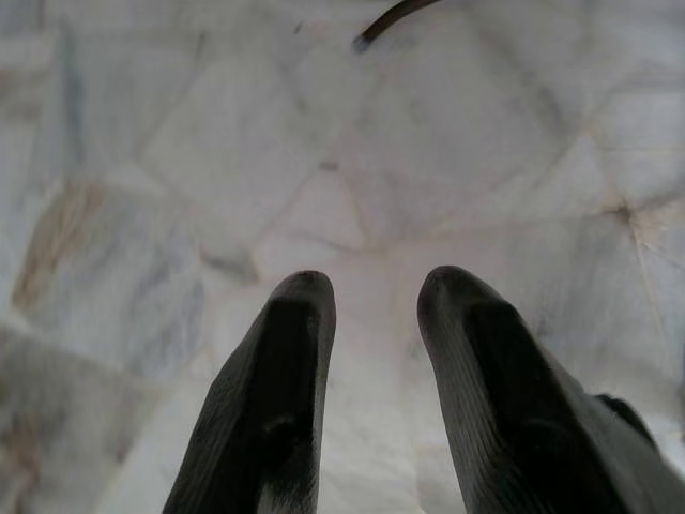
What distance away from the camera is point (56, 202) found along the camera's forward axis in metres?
0.88

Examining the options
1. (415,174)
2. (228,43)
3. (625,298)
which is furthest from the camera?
(228,43)

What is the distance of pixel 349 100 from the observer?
2.623 feet

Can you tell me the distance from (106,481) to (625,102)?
3.691 ft

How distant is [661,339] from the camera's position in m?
0.62

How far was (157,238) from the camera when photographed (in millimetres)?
826

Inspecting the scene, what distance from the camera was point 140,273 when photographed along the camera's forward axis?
32.39 inches

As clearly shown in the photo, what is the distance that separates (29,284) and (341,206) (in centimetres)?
65.3

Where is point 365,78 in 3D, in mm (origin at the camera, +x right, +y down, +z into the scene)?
(36, -333, 802)

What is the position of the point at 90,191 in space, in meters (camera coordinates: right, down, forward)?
(-0.510, -0.137, 0.867)

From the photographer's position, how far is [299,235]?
766 millimetres

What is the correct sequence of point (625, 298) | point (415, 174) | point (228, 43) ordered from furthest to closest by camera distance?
point (228, 43), point (415, 174), point (625, 298)

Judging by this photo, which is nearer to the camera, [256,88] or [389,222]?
[389,222]

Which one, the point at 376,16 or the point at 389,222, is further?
the point at 376,16

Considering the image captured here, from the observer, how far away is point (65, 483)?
81.3 centimetres

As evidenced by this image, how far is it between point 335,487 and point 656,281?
1.874 feet

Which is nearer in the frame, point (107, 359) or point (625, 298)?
point (625, 298)

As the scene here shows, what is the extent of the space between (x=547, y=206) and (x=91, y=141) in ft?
2.85

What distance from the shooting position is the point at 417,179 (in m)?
0.74

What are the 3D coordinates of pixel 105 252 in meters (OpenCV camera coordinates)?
(-0.467, -0.014, 0.844)

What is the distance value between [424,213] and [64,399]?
755 mm

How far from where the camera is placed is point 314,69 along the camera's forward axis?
32.13 inches

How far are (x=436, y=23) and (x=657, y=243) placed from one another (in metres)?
0.54
